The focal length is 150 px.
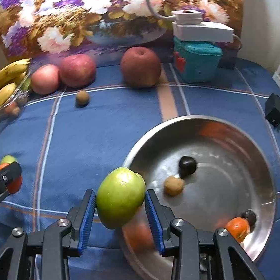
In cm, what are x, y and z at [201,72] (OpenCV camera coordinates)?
(12.3, -13.2, 26.3)

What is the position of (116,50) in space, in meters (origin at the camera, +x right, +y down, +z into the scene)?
(-0.044, -0.198, 0.296)

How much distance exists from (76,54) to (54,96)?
11.0 centimetres

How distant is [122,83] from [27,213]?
11.20 inches

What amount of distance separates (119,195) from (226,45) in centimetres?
39.3

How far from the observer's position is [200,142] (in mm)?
215

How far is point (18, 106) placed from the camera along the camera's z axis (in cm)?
25.2

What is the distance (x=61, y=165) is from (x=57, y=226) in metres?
0.162

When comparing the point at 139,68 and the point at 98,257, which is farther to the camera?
the point at 139,68

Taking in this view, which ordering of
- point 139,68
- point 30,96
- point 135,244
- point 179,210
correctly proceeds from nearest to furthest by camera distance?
point 135,244, point 179,210, point 139,68, point 30,96

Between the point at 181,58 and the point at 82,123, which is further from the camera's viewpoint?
the point at 181,58

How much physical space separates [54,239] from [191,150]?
19.9 centimetres

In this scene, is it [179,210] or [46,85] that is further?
[46,85]

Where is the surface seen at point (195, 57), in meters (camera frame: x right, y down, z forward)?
(0.102, -0.147, 0.233)

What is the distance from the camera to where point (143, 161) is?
0.619ft

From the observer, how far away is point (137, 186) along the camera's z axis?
4.36 inches

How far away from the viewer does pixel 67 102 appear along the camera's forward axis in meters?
0.265

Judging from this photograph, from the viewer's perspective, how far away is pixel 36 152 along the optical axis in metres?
0.217

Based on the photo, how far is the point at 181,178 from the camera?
0.645 feet

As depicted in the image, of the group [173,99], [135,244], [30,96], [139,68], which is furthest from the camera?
[30,96]

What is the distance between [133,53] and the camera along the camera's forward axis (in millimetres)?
233

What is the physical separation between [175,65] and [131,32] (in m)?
0.116

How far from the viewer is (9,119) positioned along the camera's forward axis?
258mm
